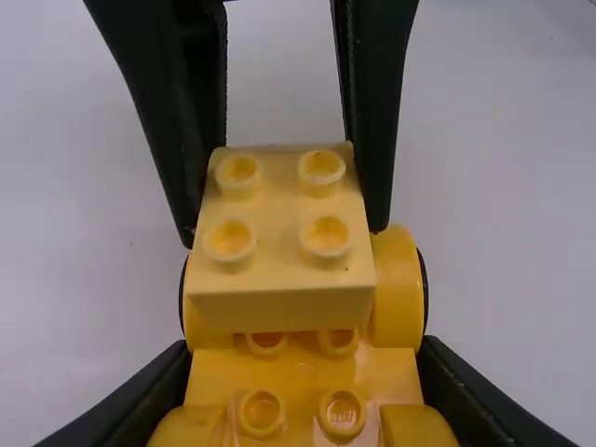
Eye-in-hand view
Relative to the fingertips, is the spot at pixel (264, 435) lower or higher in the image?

lower

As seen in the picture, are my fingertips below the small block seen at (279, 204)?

yes

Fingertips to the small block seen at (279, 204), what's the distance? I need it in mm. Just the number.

47

